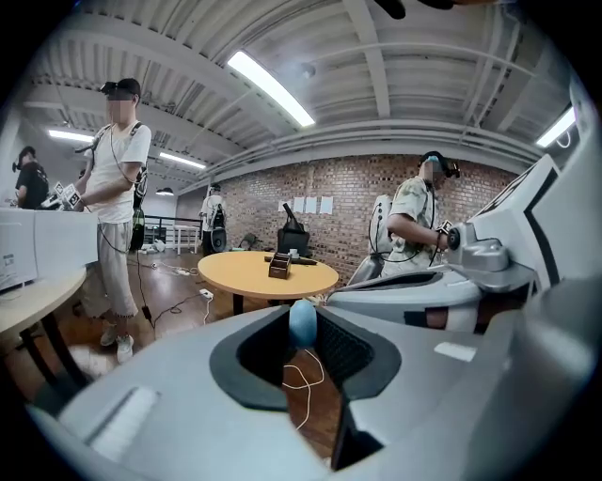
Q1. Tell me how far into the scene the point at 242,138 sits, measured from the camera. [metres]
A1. about 2.78 m

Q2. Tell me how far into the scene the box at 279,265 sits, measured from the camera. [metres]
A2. about 0.81 m

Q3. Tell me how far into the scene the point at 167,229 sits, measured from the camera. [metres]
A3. about 3.34 m

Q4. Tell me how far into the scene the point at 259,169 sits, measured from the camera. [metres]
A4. about 3.24 m

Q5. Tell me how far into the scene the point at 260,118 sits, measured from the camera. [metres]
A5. about 1.77 m

